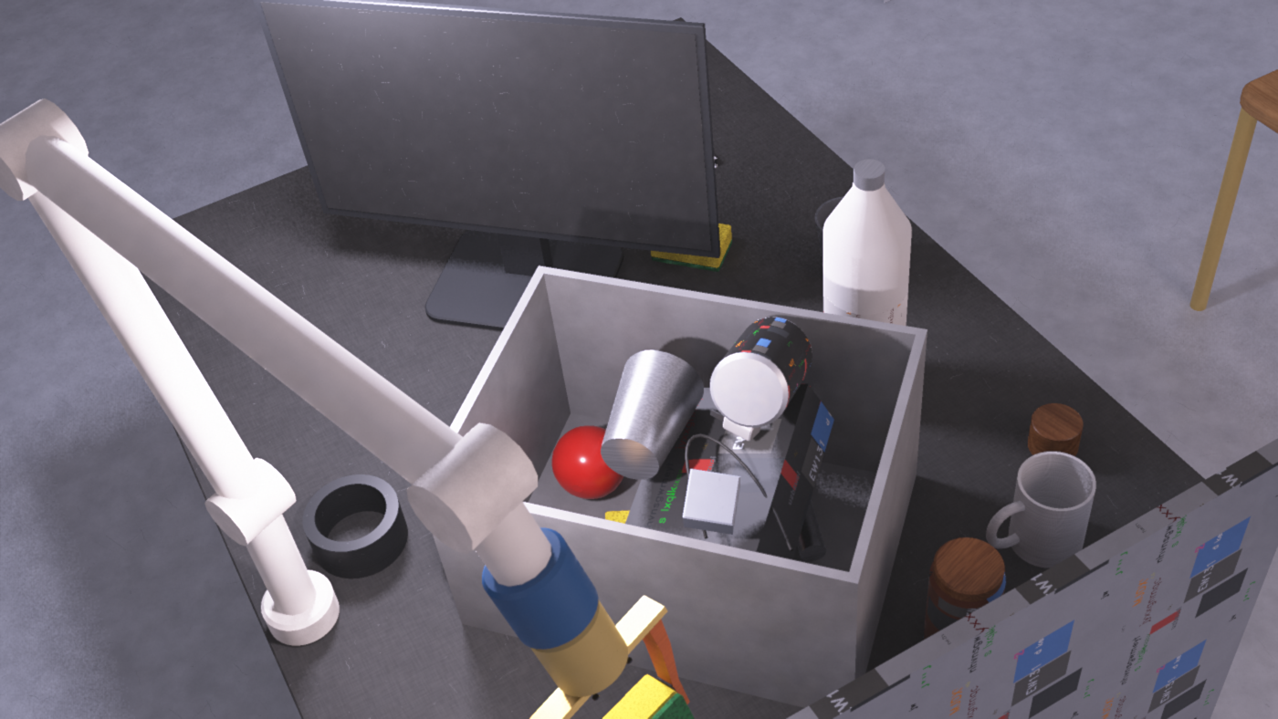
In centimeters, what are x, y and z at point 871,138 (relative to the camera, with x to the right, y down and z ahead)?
(48.0, -45.8, 292.5)

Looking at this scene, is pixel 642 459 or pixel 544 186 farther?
pixel 544 186

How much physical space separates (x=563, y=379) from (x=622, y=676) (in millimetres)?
352

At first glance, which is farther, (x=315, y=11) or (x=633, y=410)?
(x=315, y=11)

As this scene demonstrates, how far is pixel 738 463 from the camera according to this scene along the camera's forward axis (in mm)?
1356

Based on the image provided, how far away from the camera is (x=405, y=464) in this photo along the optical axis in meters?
0.879

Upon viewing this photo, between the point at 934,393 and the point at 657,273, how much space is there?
383 millimetres

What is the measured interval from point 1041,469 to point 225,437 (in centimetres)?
78.1

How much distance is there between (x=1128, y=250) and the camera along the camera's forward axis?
8.613 feet

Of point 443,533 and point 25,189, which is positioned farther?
point 25,189

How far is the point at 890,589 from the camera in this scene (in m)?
1.406

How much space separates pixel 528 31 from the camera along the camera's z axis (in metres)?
1.476

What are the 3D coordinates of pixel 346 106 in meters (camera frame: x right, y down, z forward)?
(-0.335, -0.290, 1.621)

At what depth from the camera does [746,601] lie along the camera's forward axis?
1.227m

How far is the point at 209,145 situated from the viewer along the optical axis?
3.123 m

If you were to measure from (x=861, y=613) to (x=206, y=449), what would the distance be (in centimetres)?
58.9

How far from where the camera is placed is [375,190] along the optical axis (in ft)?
5.606
